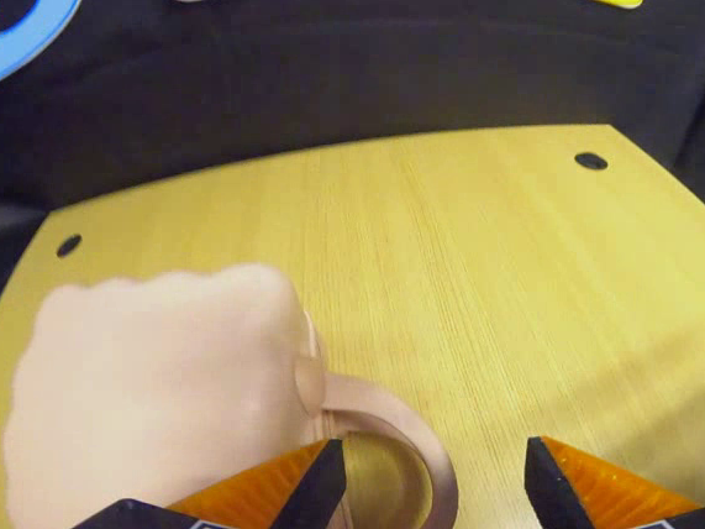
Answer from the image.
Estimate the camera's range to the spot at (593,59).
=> 40.7 cm
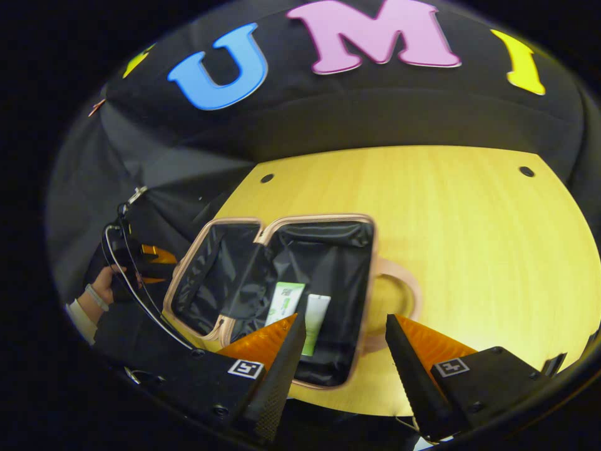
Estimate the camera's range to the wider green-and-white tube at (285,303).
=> 32.3 cm
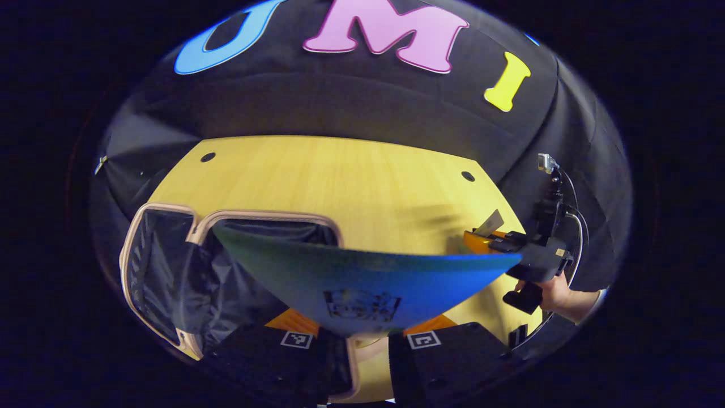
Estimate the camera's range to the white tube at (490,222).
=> 26.7 cm
